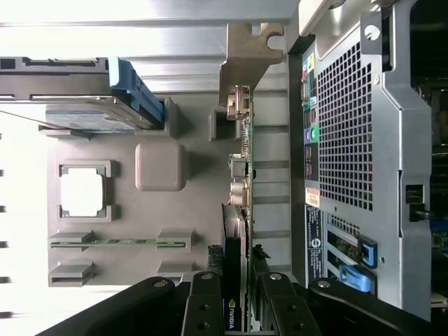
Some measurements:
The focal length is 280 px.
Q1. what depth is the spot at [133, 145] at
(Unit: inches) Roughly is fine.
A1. Roughly 12 in.

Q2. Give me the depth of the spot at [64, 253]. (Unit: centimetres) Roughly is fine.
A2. It's roughly 30 cm from the lens.

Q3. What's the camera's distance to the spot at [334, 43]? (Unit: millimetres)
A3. I'd say 226 mm.

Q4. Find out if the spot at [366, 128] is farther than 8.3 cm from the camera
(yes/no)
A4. yes

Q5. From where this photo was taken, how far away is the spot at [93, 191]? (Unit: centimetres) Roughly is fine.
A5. The camera is 28 cm from the spot at [93, 191].

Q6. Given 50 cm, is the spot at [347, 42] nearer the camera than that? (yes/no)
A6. yes

